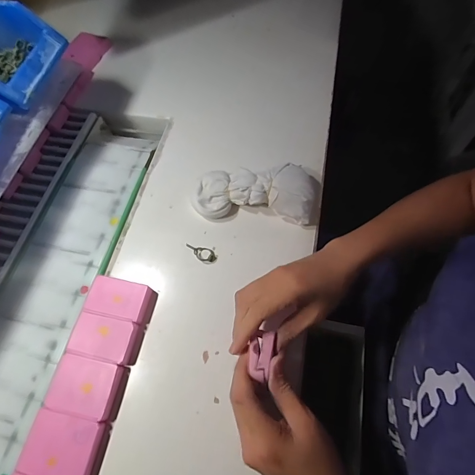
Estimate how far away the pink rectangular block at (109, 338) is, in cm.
37.0
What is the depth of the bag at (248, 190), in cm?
43.0
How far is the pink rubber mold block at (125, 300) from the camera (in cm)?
39.1
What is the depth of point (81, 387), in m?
0.34
